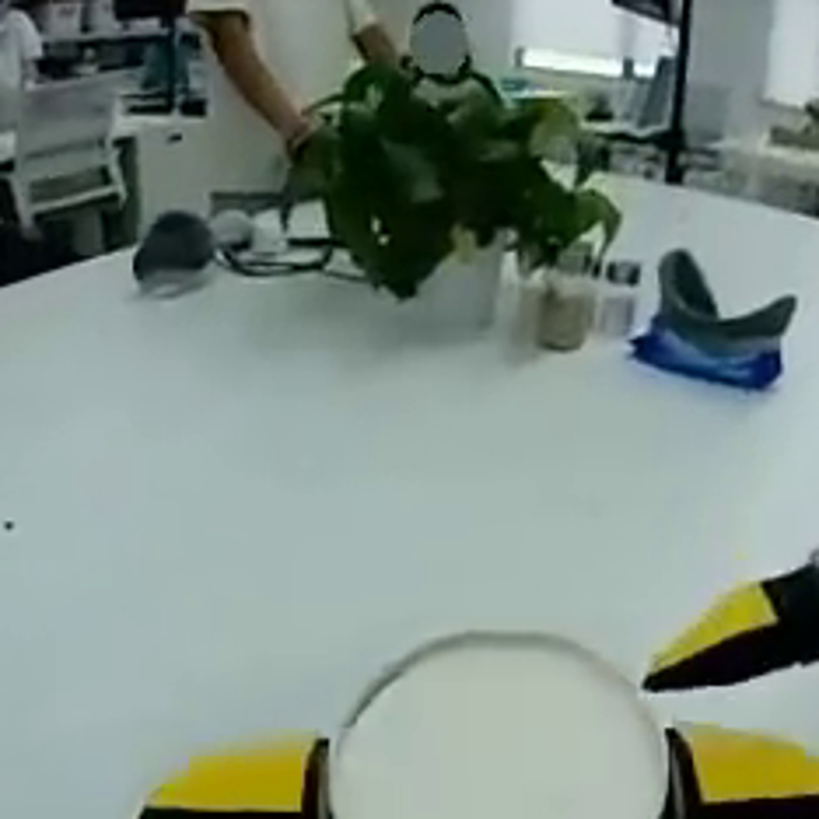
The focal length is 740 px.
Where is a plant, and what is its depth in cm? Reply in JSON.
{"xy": [425, 173], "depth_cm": 76.0}
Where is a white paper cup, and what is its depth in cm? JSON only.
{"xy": [495, 768], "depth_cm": 10.1}
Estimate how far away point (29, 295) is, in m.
0.960
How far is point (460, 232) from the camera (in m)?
0.838
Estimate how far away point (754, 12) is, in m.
4.722
